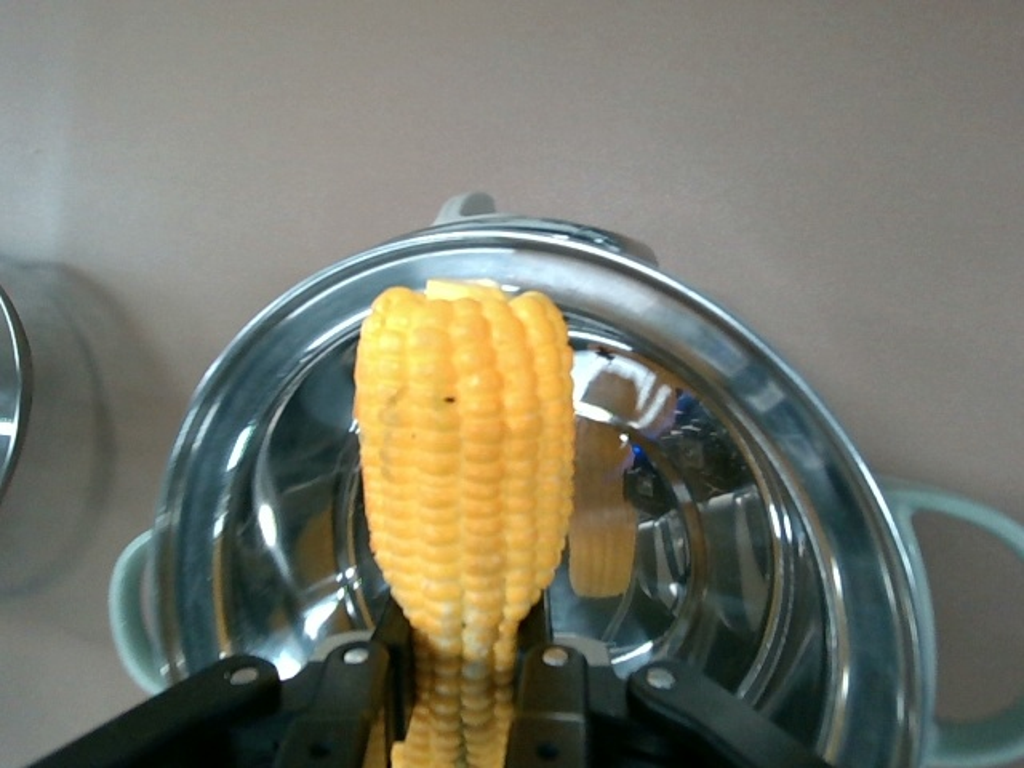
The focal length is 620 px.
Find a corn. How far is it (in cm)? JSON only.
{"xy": [464, 367], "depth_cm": 11.8}
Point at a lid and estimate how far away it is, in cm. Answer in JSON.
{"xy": [770, 583], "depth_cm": 19.4}
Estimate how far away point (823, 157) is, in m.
0.27
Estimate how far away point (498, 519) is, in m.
0.12
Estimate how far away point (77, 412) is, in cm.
40.7
